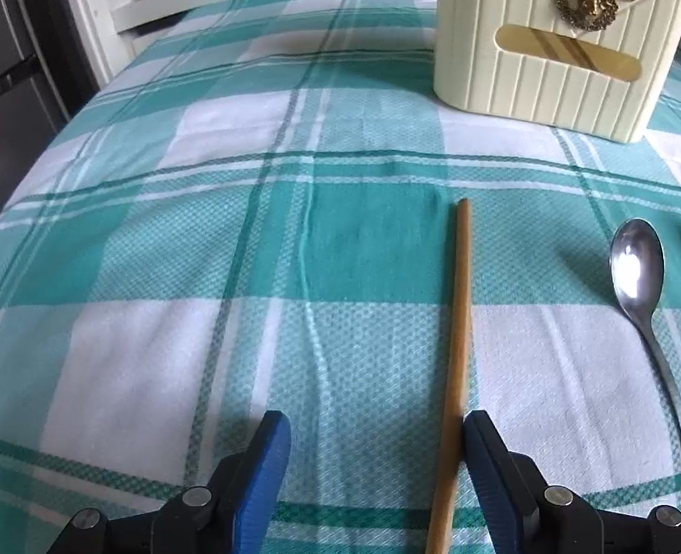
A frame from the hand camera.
How far off is pixel (671, 402) from whoever took this picture?
A) 11 cm B) 20 cm
Answer: A
Let me know the depth of pixel (107, 139).
A) 90 cm B) 27 cm C) 40 cm D) 60 cm
Answer: B
Depth of pixel (361, 92) from the viewer?
A) 42 cm B) 16 cm C) 10 cm D) 26 cm
Answer: D
So how far away from us is pixel (172, 78) in this picture?
A) 33 cm B) 84 cm C) 53 cm D) 135 cm
Answer: A
How far off is pixel (301, 462) from whoever took this picture?
A) 12 cm B) 19 cm C) 30 cm
Answer: A
